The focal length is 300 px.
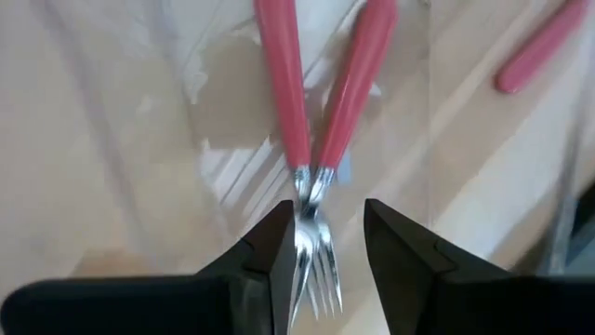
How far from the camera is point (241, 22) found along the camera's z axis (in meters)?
0.154

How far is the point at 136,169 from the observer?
16.5 cm

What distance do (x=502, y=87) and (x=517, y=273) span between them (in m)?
0.161

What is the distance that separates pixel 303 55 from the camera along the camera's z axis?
0.541 feet

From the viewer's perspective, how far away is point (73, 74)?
0.477 feet

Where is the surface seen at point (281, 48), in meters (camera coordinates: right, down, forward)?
(-0.007, -0.060, 0.152)

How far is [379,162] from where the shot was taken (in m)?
0.197

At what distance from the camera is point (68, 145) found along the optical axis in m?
0.154

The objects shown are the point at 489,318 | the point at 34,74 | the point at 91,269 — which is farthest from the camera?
the point at 91,269

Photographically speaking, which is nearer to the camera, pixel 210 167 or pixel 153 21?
pixel 153 21

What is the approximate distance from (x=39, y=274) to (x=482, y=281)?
0.220 m

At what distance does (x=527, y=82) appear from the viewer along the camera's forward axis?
20.1cm

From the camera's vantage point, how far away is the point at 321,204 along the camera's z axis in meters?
0.195

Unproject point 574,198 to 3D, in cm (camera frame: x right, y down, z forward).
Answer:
(22.8, 2.5, 24.5)

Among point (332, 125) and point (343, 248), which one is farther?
point (343, 248)

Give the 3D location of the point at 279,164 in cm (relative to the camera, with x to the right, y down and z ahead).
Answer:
(-1.0, -0.2, 18.2)

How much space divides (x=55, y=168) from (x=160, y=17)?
0.314 ft

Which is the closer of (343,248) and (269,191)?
(269,191)

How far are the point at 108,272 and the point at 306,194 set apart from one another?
0.128 metres

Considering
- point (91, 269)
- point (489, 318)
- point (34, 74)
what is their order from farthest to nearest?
point (91, 269)
point (34, 74)
point (489, 318)

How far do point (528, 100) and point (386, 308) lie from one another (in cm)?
20.1

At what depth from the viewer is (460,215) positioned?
225 mm

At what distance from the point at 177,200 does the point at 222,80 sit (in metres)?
0.074
